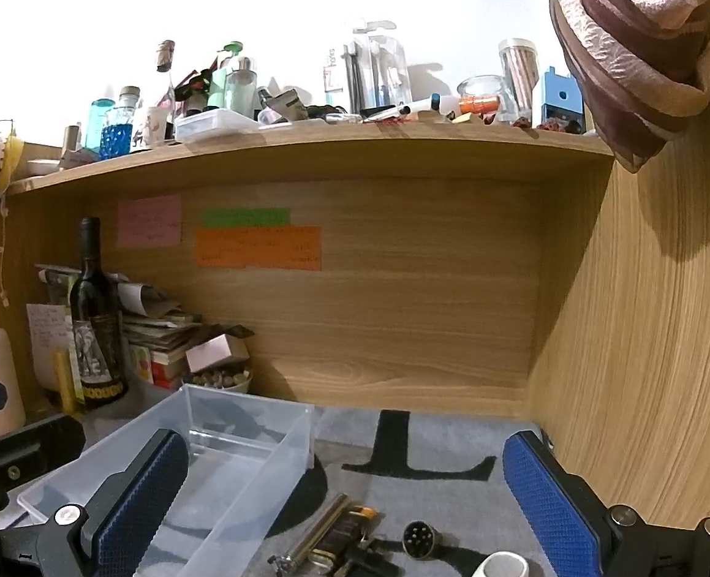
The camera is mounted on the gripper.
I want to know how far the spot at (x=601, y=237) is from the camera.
310 millimetres.

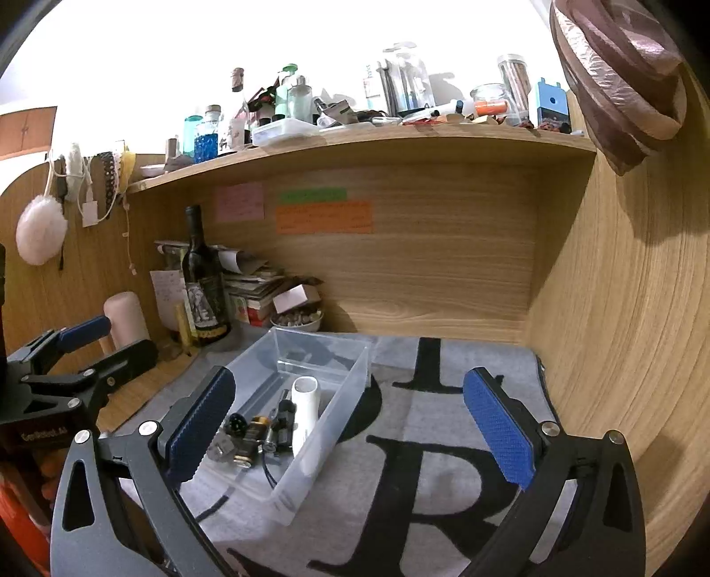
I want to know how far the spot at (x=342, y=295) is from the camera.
578 millimetres.

